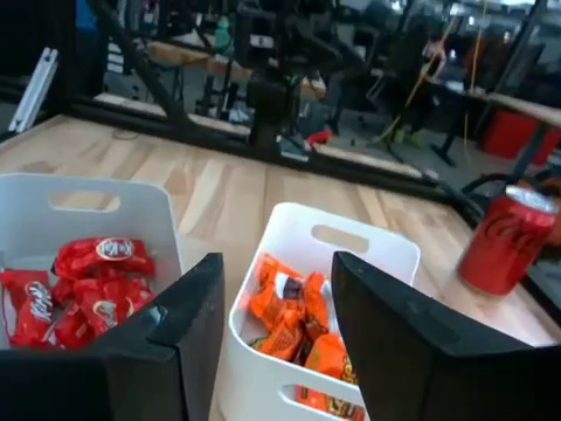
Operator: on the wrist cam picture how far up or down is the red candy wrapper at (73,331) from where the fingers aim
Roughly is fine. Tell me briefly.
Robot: Roughly 4 inches down.
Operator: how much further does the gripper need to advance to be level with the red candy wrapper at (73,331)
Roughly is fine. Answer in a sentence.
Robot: It's 4 inches.
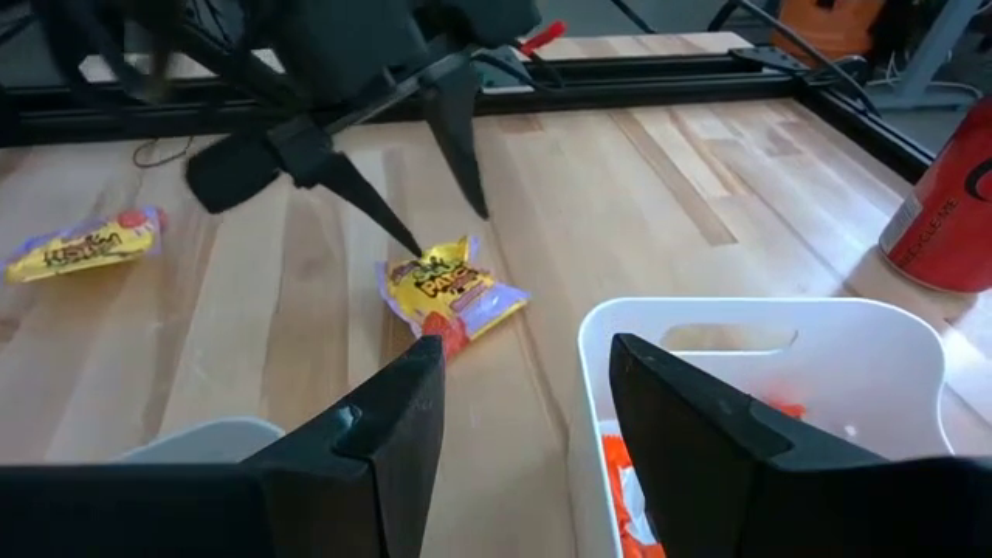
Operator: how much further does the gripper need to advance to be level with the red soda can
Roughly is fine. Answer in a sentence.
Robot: It's 8 inches.
